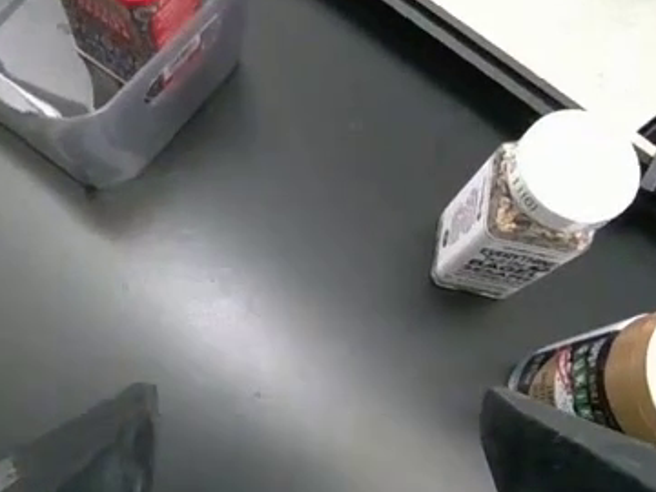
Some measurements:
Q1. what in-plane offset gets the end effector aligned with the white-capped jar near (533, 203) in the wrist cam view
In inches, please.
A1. 3.4 inches right, 0.7 inches up.

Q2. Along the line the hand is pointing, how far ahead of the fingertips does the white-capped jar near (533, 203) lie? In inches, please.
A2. 4.7 inches.

